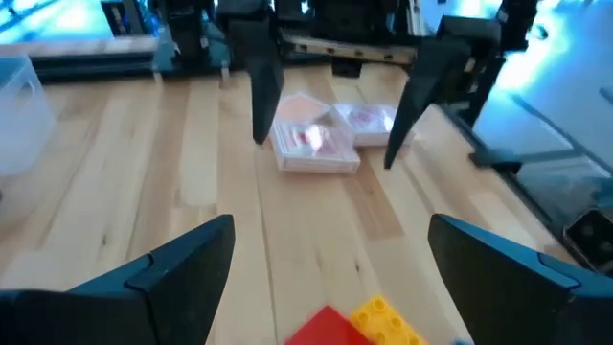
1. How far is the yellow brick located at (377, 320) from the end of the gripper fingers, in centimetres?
The gap is 14.1 centimetres.
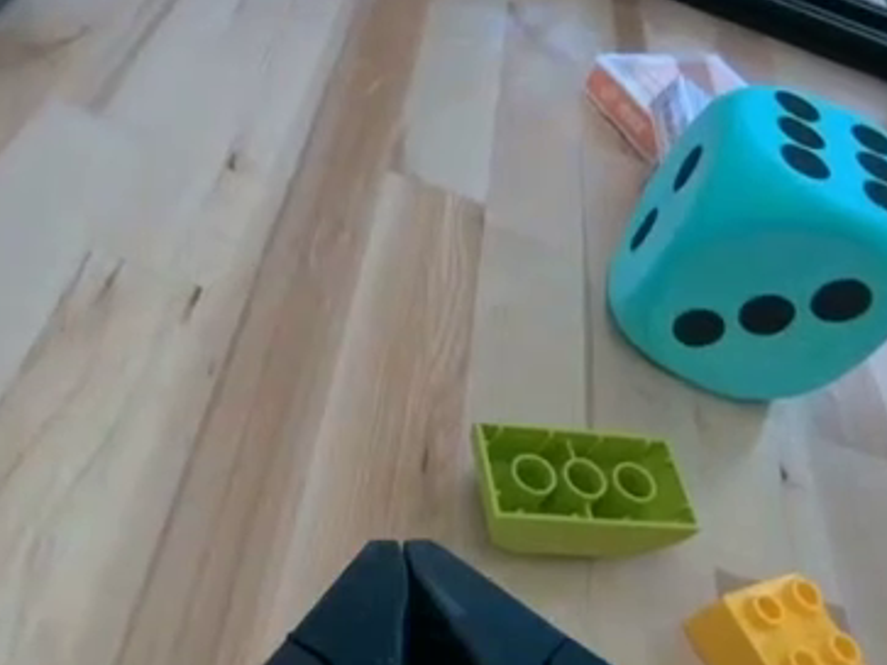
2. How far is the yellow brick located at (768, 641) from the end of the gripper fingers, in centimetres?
The gap is 15.1 centimetres.
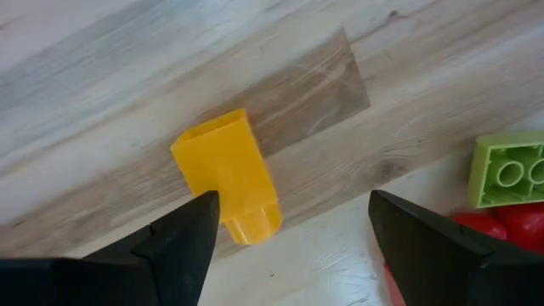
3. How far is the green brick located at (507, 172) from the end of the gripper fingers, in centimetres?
The gap is 11.0 centimetres.
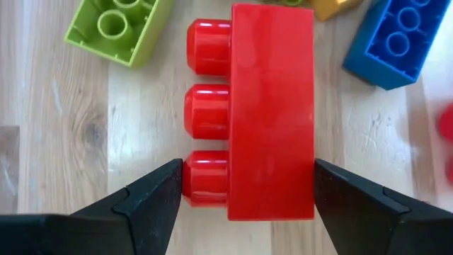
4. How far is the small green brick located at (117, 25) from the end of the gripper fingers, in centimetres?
The gap is 9.3 centimetres.
